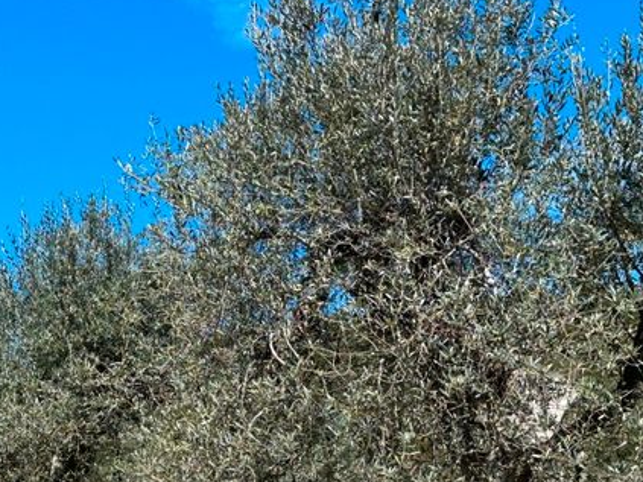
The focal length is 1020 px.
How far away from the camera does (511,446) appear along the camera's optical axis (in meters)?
7.32

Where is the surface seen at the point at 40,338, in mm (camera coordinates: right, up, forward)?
(-4484, -1545, 16076)

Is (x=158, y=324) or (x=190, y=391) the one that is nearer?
(x=190, y=391)

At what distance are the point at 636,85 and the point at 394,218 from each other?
2.39 metres

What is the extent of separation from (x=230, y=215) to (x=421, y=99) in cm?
184

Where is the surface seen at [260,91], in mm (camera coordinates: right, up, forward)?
(-570, 1368, 9692)

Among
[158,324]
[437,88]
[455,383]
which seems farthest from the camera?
[158,324]

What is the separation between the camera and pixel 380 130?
332 inches

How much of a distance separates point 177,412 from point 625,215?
13.7ft

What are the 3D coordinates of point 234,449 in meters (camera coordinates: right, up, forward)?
(-0.70, -1.69, 8.18)

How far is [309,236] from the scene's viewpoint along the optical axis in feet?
27.8

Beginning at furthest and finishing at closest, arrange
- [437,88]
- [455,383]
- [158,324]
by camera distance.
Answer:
[158,324] → [437,88] → [455,383]

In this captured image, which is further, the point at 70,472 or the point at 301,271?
the point at 70,472

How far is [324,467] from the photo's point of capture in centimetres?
866

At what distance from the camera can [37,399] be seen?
1586 cm

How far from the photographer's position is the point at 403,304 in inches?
303

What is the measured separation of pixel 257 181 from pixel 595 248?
281 centimetres

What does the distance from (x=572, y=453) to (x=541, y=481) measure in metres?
0.35

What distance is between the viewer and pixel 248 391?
8.33 m

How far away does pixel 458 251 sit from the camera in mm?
8389

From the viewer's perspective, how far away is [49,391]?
623 inches

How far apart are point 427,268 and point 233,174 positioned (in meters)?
1.95

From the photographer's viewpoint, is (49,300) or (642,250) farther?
(49,300)
